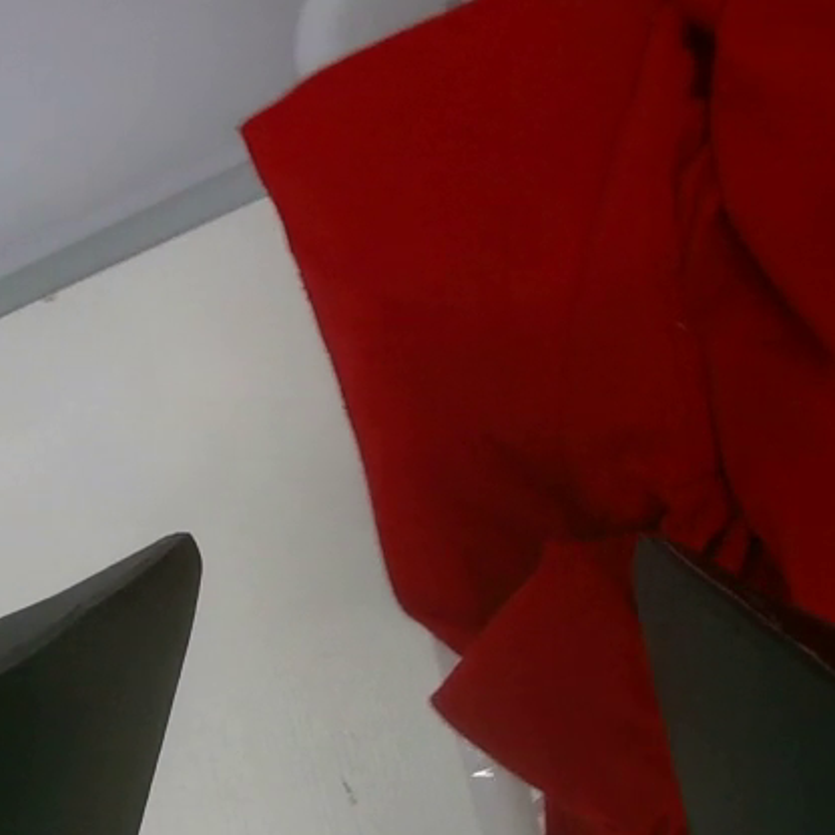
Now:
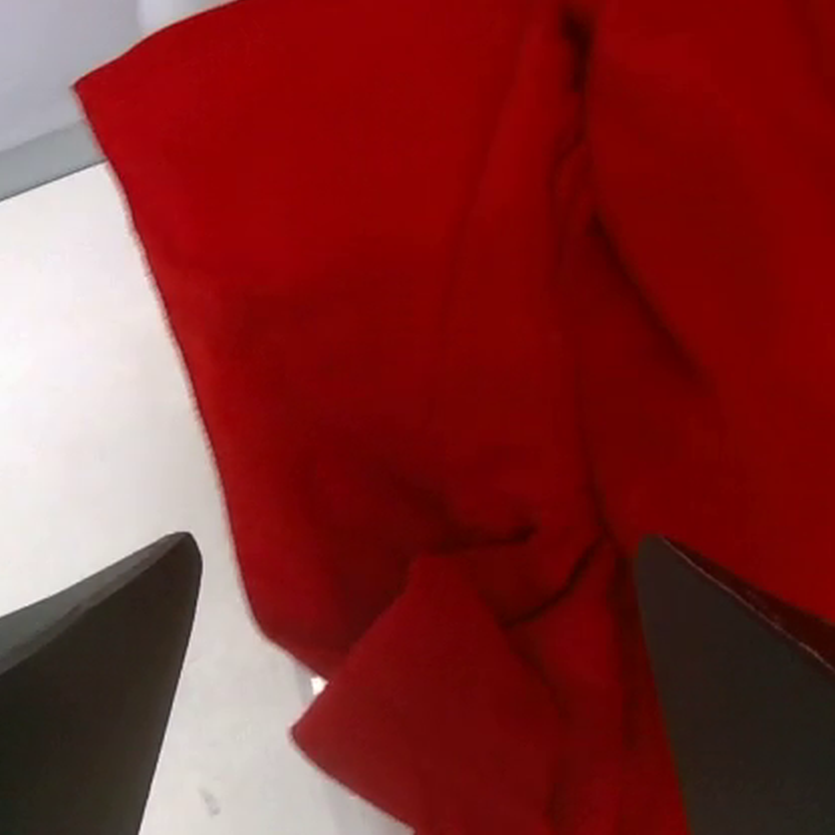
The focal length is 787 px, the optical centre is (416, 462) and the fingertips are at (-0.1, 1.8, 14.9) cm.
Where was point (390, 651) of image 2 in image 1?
[519, 629]
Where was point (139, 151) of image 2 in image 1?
[297, 184]
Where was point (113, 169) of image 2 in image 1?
[273, 202]
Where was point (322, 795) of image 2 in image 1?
[460, 782]
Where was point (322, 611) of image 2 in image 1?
[459, 594]
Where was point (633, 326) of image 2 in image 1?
[770, 309]
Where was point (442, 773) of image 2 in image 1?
[574, 743]
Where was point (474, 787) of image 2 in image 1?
[606, 757]
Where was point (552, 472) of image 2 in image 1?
[683, 456]
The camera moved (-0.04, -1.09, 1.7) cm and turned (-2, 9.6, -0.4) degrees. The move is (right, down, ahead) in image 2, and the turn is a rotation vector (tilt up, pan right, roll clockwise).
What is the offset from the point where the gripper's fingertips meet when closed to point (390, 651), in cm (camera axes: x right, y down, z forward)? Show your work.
Match in image 1: (519, 629)
Lens distortion: small
With the camera's turn undone = (519, 629) rotated by (2, -9.6, 0.4) degrees = (385, 600)
Disparity in y = 600 - 651 = -51 px
Pixels from centre = 600 - 462 = 138 px
Depth = (focal length * move down - pixels from centre * move ahead) / disparity = (787 * (-1.09) - 138 * 1.7) / (-51) = (-857.83 - 234.6) / (-51) = -1092.43 / (-51) = 21.4 cm
Right of the camera = (x - centre x) * depth / focal length = (390 - 416) * 21.4 / 787 = -0.7 cm
Down from the camera = (y - centre y) * depth / focal length = (651 - 462) * 21.4 / 787 = 5.1 cm
Offset = (right, down, depth) - fingertips = (-0.7, 5.1, 21.4) - (-0.1, 1.8, 14.9) = (-0.6, 3.3, 6.5) cm
Between the fingers? no
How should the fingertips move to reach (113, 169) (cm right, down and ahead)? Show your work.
Match in image 1: (273, 202)
Lens distortion: small, but the parallax is too slight for a reliable depth
Depth ≈ 24.2 cm
Right of the camera = (x - centre x) * depth / focal length = (113 - 416) * 24.2 / 787 = -9.3 cm
Down from the camera = (y - centre y) * depth / focal length = (169 - 462) * 24.2 / 787 = -9.0 cm
Offset = (right, down, depth) - fingertips = (-9.3, -9.0, 24.2) - (-0.1, 1.8, 14.9) = (-9.2, -10.8, 9.3) cm
Between the fingers? no
